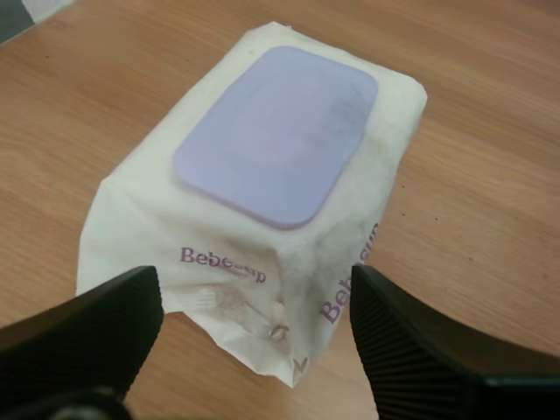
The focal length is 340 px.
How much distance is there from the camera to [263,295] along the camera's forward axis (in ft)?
0.516

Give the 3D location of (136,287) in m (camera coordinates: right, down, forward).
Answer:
(-0.044, 0.023, 0.101)

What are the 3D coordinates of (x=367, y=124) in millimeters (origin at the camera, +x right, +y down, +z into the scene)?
(41, -42, 169)

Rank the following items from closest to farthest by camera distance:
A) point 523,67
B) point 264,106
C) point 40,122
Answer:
1. point 264,106
2. point 40,122
3. point 523,67

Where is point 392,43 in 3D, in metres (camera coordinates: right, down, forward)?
(0.104, -0.163, 0.332)

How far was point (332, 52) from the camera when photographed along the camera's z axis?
0.675 feet

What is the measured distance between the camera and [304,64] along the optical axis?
7.60 inches

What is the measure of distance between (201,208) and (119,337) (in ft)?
0.222

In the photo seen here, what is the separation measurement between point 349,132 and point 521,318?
164 mm

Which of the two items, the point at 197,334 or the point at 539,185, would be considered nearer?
the point at 197,334

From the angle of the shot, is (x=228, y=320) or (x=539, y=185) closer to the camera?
(x=228, y=320)

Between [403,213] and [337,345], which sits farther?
[403,213]

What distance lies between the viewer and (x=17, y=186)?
0.665ft

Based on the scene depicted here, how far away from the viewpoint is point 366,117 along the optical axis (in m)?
0.170

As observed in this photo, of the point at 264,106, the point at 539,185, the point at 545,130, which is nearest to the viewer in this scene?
the point at 264,106

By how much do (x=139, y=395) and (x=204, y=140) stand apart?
0.125 m

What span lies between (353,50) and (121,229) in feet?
0.873

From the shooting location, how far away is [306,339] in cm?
14.3

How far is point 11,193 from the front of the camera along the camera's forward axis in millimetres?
200

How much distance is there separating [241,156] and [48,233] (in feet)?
0.422

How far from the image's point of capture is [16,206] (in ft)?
0.646

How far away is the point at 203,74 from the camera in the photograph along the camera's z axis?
27.3 cm

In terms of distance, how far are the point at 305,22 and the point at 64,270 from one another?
295mm
